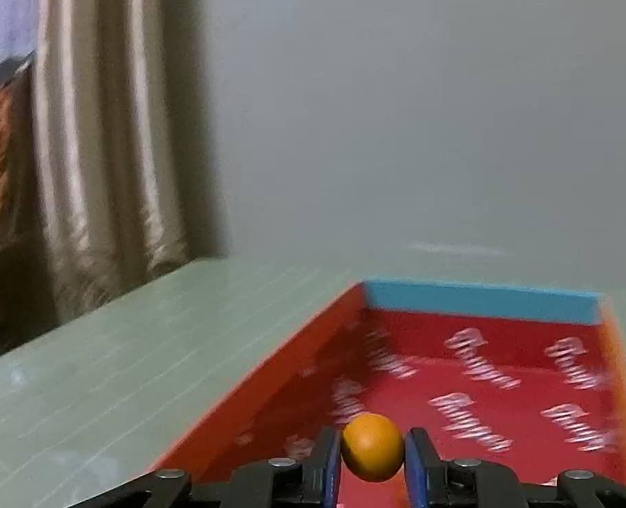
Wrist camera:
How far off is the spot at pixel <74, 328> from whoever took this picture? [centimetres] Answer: The depth is 47.6 centimetres.
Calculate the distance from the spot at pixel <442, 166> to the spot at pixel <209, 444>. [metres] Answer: Close to 0.458 metres.
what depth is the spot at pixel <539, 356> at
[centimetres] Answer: Its depth is about 30.7 centimetres.
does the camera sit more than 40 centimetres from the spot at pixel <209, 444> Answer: no
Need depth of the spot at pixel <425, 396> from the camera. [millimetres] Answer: Roughly 297 millimetres from the viewpoint.
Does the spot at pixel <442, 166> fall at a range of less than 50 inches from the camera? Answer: yes
